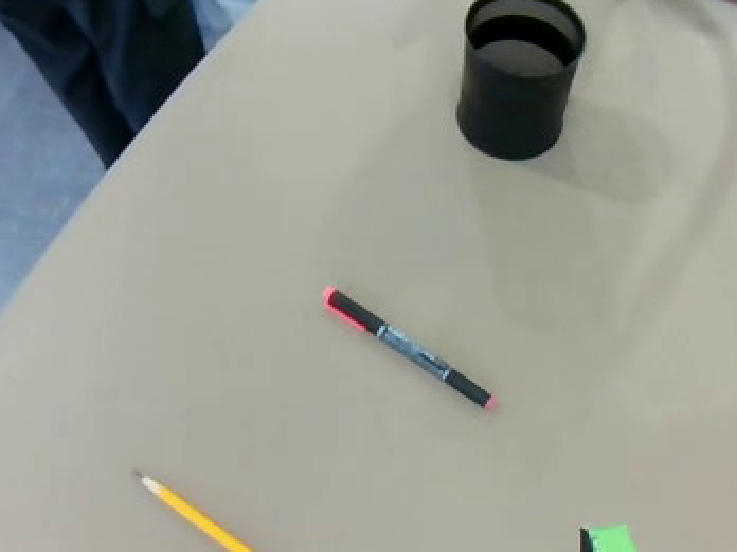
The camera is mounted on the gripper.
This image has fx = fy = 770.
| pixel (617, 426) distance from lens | 481 mm |
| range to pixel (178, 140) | 593 mm |
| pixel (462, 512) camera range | 463 mm |
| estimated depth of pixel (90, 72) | 1183 mm |
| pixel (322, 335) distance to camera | 518 mm |
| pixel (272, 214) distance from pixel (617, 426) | 285 mm |
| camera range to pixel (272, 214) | 559 mm |
